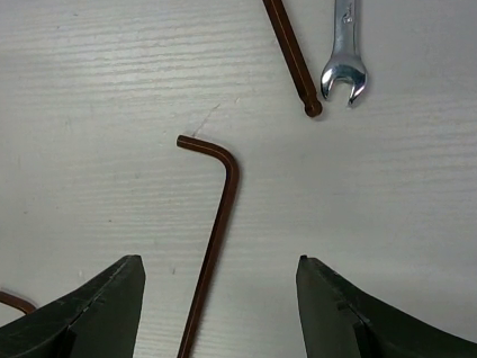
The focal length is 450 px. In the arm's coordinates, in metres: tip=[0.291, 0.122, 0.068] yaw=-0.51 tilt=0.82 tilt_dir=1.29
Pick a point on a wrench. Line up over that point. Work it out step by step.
Wrench: pixel (345, 15)
Where the gripper would land: (252, 239)
Offset right in the image ≈ 0.042 m
Offset up in the image ≈ 0.101 m
Image right, in the arm's axes = (cos(yaw), sin(yaw)) = (cos(-0.51), sin(-0.51)) = (0.873, -0.488)
Image up, in the arm's axes = (-sin(yaw), cos(yaw)) = (0.488, 0.873)
Move = offset right * image right + offset up * image up = 0.042 * (0.873, -0.488) + 0.101 * (0.488, 0.873) = (0.086, 0.068) m
New position = tip + move = (0.291, 0.122) + (0.086, 0.068) = (0.377, 0.190) m
Length of the move = sqrt(0.086^2 + 0.068^2) = 0.110 m
Lined up to begin with (within 0.02 m)? 0.110 >= 0.02, so no
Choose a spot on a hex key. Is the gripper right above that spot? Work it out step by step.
Hex key: pixel (280, 20)
Where the gripper would land: (252, 239)
Offset right in the image ≈ 0.014 m
Offset up in the image ≈ 0.100 m
Image right, in the arm's axes = (cos(yaw), sin(yaw)) = (cos(-0.51), sin(-0.51)) = (0.873, -0.488)
Image up, in the arm's axes = (-sin(yaw), cos(yaw)) = (0.488, 0.873)
Move = offset right * image right + offset up * image up = 0.014 * (0.873, -0.488) + 0.100 * (0.488, 0.873) = (0.061, 0.080) m
New position = tip + move = (0.291, 0.122) + (0.061, 0.080) = (0.352, 0.202) m
Length of the move = sqrt(0.061^2 + 0.080^2) = 0.101 m
Lined up (within 0.02 m)? 0.101 >= 0.02, so no
